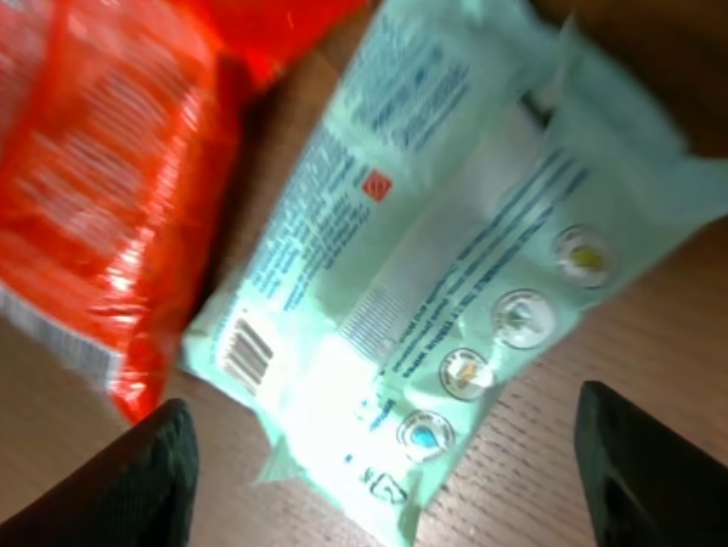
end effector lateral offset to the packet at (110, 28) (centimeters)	5.7 to the left
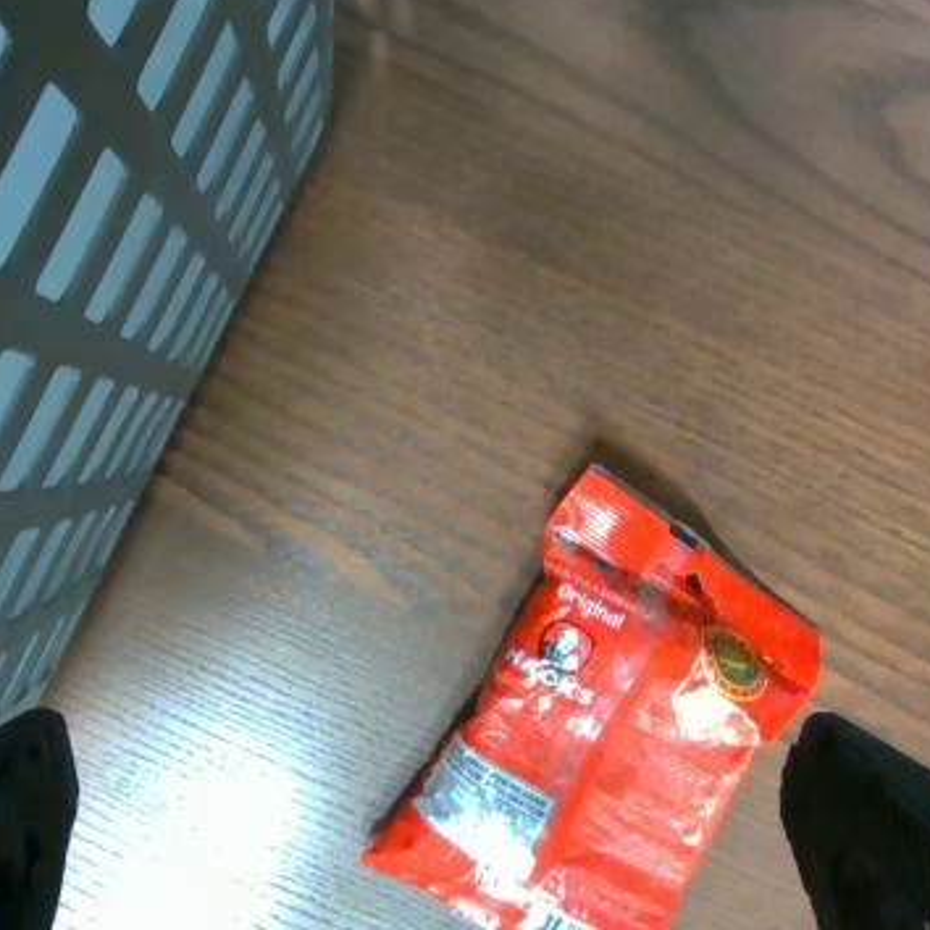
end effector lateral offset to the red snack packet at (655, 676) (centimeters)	7.9 to the right
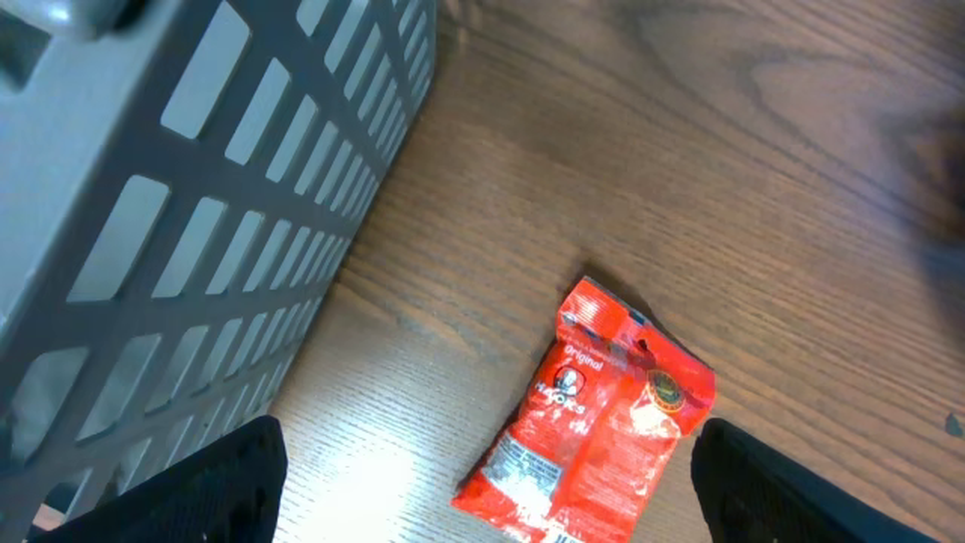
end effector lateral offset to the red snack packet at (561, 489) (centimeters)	4.5 to the right
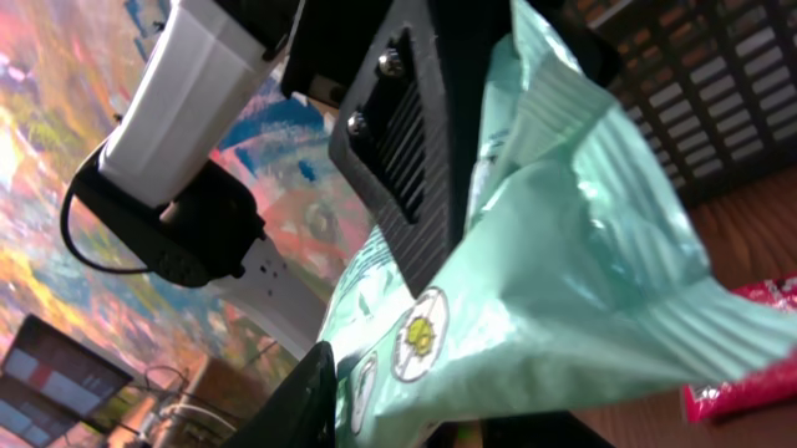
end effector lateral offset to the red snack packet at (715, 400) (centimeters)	25.4 to the right
